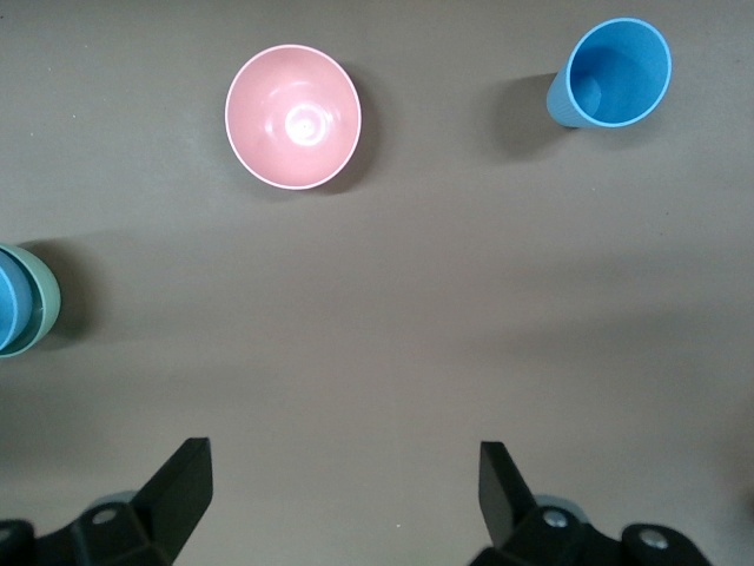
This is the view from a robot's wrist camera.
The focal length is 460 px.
Imagine someone sliding the blue cup @ (614, 79) over to the green bowl @ (45, 291). Right or left, in the image?
Options: right | left
Answer: left
Is the pink bowl @ (291, 105) thinner than 0.3 m in width?
Options: No | Yes
Answer: Yes
For moving the pink bowl @ (291, 105) to the green bowl @ (45, 291), state the direction in the image: up or down.
Options: up | down
Answer: down
Does the green bowl @ (45, 291) appear to the left or to the right of the pink bowl @ (291, 105) in the frame?
Options: left | right
Answer: left
Seen in the photo, is the pink bowl @ (291, 105) positioned left or right of the blue bowl @ (14, 283)?
Options: right | left
Answer: right
quick one: in the image, would the pink bowl @ (291, 105) go down or up to get to the blue bowl @ (14, 283)?
Options: down | up
Answer: down
